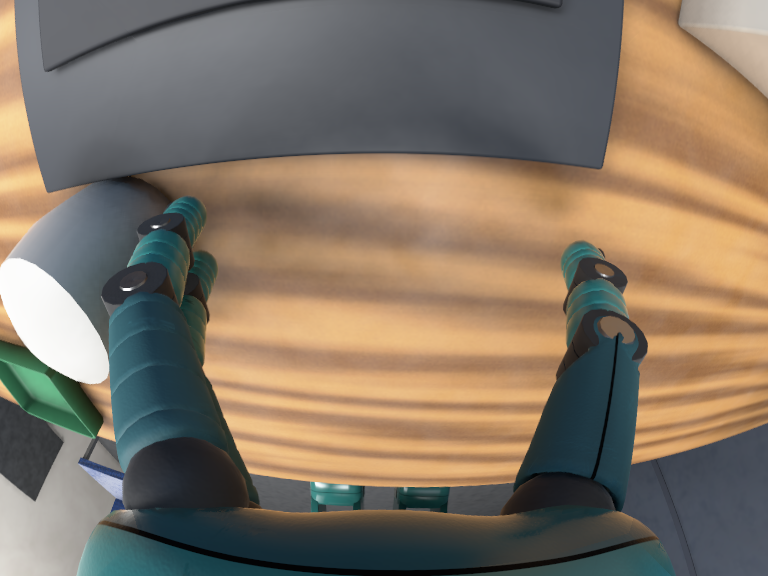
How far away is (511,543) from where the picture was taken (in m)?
0.03

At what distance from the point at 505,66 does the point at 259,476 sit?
2453mm

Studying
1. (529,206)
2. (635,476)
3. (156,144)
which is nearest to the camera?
(156,144)

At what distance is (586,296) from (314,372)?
0.17 meters

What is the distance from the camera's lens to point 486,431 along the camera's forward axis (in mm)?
256

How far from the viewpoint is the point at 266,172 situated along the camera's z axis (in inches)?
5.69

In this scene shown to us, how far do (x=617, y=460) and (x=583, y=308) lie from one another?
0.167 feet

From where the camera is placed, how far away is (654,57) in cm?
10.4

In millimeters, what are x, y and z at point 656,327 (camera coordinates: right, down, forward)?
(183, 26, 194)

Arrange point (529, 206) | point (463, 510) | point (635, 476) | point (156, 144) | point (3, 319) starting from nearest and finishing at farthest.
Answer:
point (156, 144) → point (529, 206) → point (3, 319) → point (635, 476) → point (463, 510)

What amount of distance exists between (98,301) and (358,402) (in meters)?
0.17

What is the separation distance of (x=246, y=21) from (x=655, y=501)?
5.317 ft

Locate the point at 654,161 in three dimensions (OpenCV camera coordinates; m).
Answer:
(0.130, -0.061, 0.133)

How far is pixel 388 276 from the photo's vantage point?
17.5cm

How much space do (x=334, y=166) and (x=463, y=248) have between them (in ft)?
0.23

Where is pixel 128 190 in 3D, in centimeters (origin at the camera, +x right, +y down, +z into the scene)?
(-11.3, -4.3, 12.9)

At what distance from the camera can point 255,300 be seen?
0.18m

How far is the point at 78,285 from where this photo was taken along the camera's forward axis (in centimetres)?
9.4

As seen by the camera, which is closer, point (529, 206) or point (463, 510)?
point (529, 206)

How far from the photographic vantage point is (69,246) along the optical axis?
95 mm

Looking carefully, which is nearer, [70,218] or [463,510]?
[70,218]

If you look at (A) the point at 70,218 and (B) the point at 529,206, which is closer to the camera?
(A) the point at 70,218

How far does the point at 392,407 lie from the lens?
0.24m
